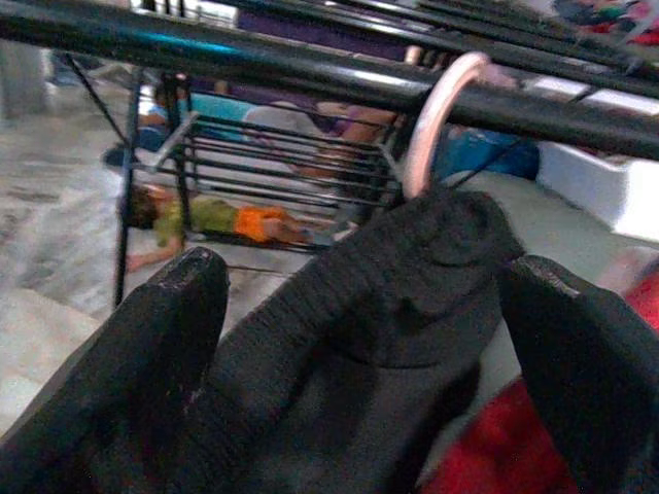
(1) Looking at this photo, what's the depth of the spot at x=274, y=62 in cm? No need to be exact.
Solution: ~15 centimetres
(2) Quick sanity check: the clothes rack at x=256, y=63 more than 34 centimetres out from the camera? Yes or no?
Solution: No
(3) The spot at x=205, y=278 — depth in cm? No need to be exact.
Solution: ~9 centimetres
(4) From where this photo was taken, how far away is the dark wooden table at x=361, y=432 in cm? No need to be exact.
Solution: No dark wooden table visible
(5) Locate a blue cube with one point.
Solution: No blue cube in this image
